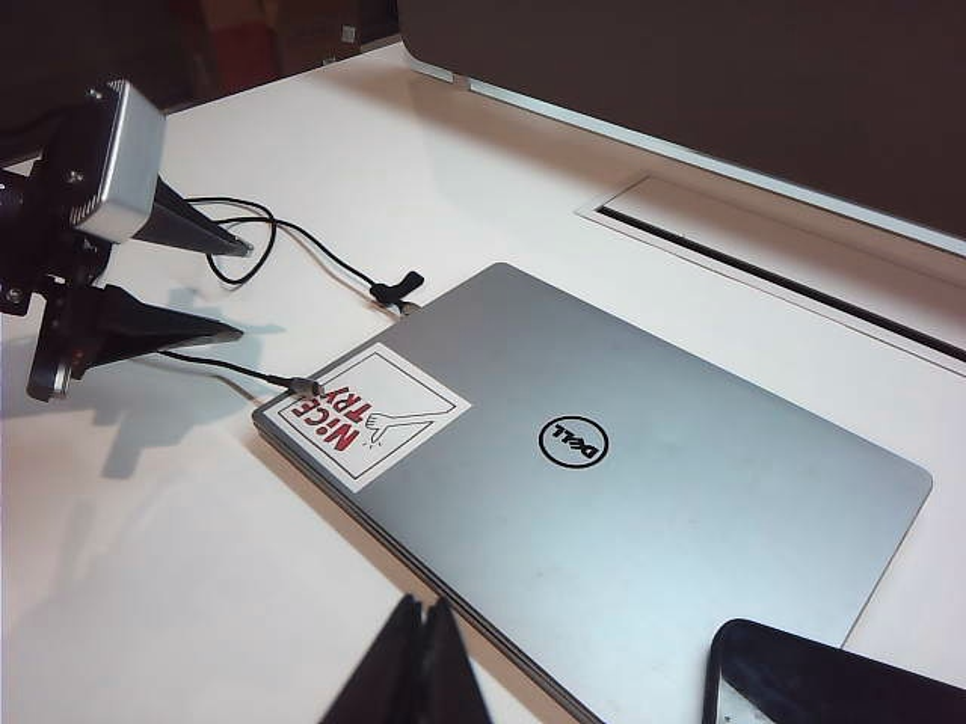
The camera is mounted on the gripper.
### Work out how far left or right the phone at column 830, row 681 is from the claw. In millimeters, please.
146 mm right

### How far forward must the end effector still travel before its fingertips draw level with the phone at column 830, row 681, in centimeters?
About 11.3 cm

